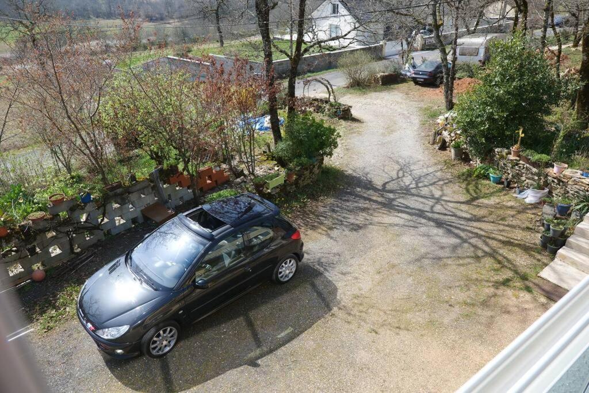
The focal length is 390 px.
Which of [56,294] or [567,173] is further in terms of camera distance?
[567,173]

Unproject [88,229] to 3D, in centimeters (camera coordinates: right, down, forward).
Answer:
(-411, 66, 780)

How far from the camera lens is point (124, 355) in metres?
5.22

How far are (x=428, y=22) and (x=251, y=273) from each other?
49.9ft

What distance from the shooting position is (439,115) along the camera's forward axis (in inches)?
612

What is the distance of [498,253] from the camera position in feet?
25.1

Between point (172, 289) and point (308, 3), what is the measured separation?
37.9 ft

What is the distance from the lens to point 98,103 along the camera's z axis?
8.70 metres

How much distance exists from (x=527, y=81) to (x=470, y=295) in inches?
243

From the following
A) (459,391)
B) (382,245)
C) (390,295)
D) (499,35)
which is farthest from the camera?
(499,35)

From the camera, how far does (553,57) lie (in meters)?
13.3

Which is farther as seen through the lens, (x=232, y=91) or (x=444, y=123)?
(x=444, y=123)

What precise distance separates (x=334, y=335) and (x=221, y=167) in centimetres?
671

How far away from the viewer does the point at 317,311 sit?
6.33m

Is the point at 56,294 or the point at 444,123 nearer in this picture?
the point at 56,294

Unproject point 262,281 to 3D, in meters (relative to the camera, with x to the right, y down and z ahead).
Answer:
(-0.53, 1.42, 6.54)

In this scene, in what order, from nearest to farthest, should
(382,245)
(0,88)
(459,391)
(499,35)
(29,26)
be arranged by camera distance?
1. (459,391)
2. (382,245)
3. (0,88)
4. (29,26)
5. (499,35)

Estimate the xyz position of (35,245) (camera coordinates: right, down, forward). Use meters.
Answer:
(-4.65, 0.88, 7.03)

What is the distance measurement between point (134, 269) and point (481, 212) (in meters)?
7.53

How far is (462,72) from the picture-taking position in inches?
874

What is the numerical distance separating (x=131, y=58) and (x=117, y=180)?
319cm

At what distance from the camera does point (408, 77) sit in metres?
22.2

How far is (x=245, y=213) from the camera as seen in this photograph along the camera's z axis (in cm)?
656
